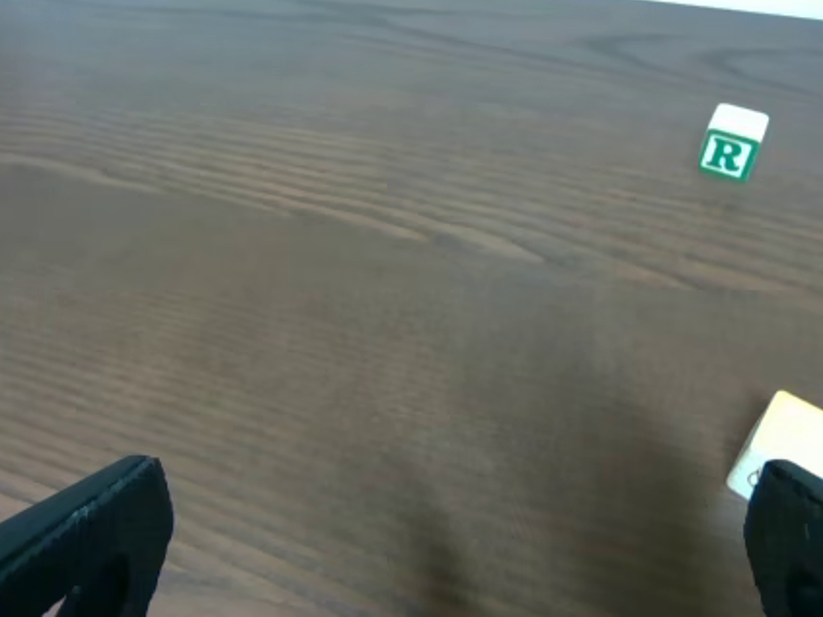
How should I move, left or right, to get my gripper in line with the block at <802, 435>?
Right
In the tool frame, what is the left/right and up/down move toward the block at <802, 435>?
Right: 0.123 meters, down: 0.077 meters
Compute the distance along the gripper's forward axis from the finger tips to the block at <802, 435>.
Roughly 0.101 meters
